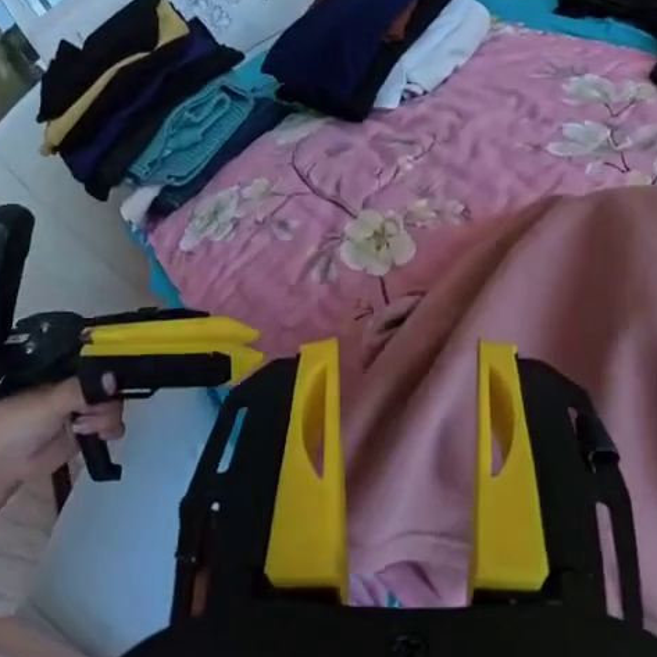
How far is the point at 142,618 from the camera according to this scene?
254 mm

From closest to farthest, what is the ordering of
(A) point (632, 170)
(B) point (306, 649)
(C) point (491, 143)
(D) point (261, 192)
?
(B) point (306, 649)
(A) point (632, 170)
(C) point (491, 143)
(D) point (261, 192)

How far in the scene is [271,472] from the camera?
7.8 centimetres

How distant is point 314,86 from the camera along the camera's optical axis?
1.580 feet

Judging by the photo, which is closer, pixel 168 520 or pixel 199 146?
pixel 168 520

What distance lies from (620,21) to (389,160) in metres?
0.581

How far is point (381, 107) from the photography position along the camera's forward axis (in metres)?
0.486

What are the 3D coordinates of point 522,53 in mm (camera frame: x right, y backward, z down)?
(275, -463, -430)

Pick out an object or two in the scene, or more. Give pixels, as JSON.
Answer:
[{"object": "dusty-pink cotton jacket", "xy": [643, 385]}]

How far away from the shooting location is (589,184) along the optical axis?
30.3cm

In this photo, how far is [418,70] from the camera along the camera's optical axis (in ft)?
1.509

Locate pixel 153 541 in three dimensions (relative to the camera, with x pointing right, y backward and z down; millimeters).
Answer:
(-162, -303, 181)

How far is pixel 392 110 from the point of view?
484 millimetres

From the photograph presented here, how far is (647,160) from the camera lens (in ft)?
0.937

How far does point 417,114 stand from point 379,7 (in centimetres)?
15.7

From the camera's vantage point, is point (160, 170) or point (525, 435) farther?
point (160, 170)

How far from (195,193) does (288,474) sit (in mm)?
577

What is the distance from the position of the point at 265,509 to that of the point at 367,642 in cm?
3.4
